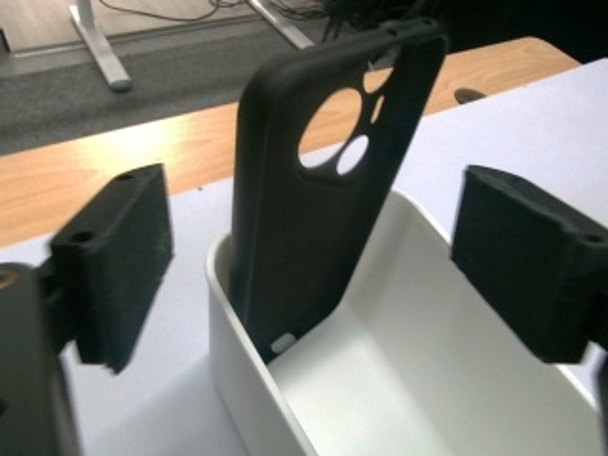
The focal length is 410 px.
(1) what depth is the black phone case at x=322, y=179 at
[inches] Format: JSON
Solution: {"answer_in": 5.6}
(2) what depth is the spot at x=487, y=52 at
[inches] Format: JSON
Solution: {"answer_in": 22.3}
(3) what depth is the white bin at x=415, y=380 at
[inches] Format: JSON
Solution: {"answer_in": 8.3}
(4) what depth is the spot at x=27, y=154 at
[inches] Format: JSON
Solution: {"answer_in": 11.6}
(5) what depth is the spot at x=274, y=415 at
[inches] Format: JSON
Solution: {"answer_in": 4.9}
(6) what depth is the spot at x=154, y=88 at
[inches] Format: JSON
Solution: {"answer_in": 54.6}
